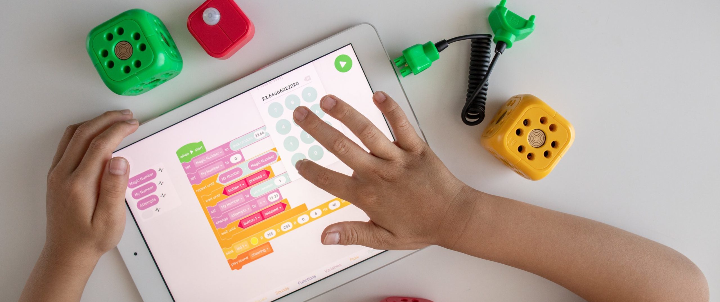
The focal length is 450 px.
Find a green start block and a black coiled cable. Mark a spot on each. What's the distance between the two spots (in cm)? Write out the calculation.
Green start block: at (134, 52), depth ≈ 32.3 cm
Black coiled cable: at (477, 74), depth ≈ 33.9 cm
Offset across the image ≈ 25.1 cm
Depth offset = 33.9 - 32.3 = 1.6 cm
Straight-line distance = sqrt(offset across the image^2 + depth offset^2) = sqrt(25.1^2 + 1.6^2) = 25.2 cm
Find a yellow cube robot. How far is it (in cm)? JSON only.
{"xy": [528, 136], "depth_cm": 32.5}
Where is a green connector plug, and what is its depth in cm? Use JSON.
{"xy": [417, 58], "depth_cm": 33.2}
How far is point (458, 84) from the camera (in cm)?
35.2
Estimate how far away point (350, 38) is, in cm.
34.1
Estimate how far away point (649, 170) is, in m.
0.355
